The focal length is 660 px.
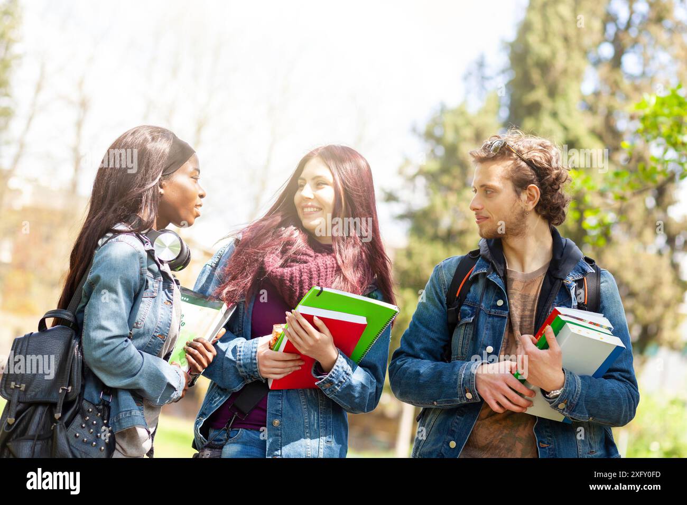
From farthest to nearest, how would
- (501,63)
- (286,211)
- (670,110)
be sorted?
(501,63), (670,110), (286,211)

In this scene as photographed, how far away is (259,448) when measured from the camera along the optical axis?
9.07ft

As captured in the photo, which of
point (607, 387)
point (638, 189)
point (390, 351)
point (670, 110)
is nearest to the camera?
point (607, 387)

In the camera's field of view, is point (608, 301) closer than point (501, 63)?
Yes

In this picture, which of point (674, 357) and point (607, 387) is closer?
point (607, 387)

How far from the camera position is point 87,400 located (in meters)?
2.50

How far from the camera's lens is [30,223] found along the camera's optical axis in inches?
670

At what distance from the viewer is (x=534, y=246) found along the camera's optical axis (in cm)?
313

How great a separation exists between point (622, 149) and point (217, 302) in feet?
45.7

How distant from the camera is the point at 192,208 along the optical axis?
294 centimetres

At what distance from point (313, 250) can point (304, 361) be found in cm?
55

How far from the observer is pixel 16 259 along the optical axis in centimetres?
1734

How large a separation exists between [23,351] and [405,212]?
44.7 ft

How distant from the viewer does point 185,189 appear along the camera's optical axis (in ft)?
9.56

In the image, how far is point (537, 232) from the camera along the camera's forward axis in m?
3.15

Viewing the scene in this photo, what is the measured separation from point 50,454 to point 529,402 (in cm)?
188

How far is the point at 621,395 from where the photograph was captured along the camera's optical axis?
2.74 meters

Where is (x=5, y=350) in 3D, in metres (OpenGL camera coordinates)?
(-8.36, -2.42, -16.22)

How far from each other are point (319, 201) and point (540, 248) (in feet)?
3.54

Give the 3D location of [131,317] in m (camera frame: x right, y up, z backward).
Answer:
(-0.83, -0.26, -2.59)

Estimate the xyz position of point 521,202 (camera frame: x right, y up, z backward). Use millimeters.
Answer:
(838, 235, -3090)

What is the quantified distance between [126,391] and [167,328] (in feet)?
0.96

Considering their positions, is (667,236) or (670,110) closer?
(670,110)
